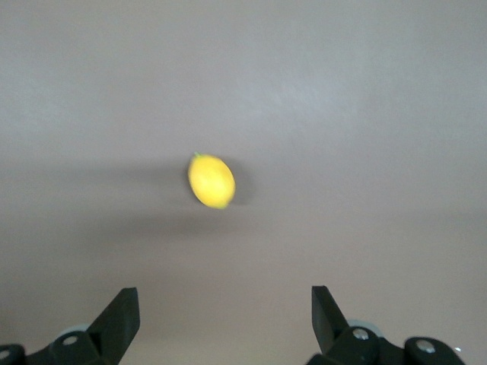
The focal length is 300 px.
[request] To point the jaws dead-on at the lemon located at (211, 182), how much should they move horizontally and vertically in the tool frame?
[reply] Left by 3.6 cm, then up by 3.1 cm.
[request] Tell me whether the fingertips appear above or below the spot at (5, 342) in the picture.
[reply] Above.
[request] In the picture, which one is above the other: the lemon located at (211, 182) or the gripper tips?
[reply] The lemon located at (211, 182).
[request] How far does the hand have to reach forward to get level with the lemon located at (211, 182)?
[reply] 27.3 cm.
